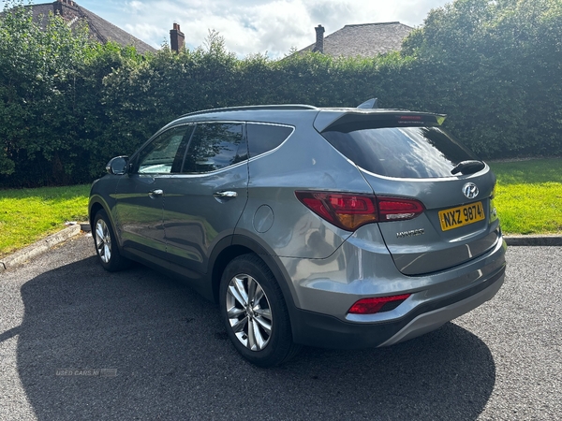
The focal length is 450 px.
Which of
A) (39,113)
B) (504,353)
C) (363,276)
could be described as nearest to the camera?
(363,276)

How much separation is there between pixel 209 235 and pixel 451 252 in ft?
5.75

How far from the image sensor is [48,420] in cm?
265

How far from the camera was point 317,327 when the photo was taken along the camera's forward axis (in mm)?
2693

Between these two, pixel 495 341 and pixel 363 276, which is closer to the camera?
pixel 363 276

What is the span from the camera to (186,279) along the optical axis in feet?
12.7

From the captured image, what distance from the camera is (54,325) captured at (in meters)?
3.97

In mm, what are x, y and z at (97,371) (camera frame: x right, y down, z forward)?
(-1307, 1154, 3182)

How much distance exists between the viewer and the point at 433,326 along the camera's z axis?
270cm

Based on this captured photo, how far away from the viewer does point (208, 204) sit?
11.3 feet

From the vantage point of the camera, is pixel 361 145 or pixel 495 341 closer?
pixel 361 145

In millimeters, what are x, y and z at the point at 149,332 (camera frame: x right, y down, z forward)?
(-1115, 1036, 3775)

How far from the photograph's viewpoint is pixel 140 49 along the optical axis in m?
30.6

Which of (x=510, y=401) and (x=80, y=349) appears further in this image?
(x=80, y=349)

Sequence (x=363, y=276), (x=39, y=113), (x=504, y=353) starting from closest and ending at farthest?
1. (x=363, y=276)
2. (x=504, y=353)
3. (x=39, y=113)

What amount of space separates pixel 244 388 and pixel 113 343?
1287 millimetres

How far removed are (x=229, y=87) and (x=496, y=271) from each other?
10345 millimetres

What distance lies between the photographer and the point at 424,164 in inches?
112

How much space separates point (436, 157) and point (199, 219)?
1837 mm

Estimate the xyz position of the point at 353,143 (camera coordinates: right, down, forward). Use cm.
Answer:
(45, -42, 277)

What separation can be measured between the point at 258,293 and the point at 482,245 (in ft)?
5.10

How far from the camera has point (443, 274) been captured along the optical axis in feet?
8.86

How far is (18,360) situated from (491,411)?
330 cm
